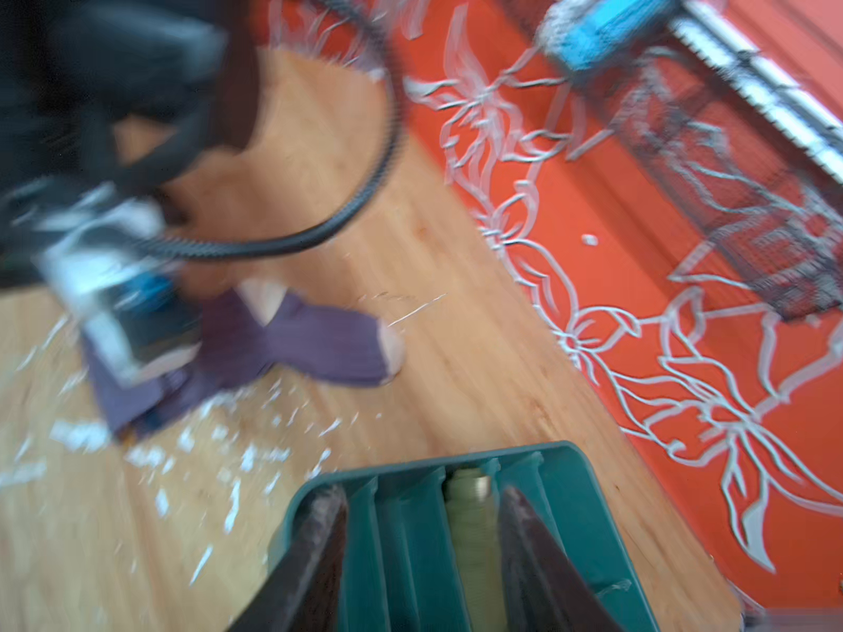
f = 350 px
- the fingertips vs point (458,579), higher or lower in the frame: higher
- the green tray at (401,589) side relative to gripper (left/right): left
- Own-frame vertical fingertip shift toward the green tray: down
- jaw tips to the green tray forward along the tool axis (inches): 4
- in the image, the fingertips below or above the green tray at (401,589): above
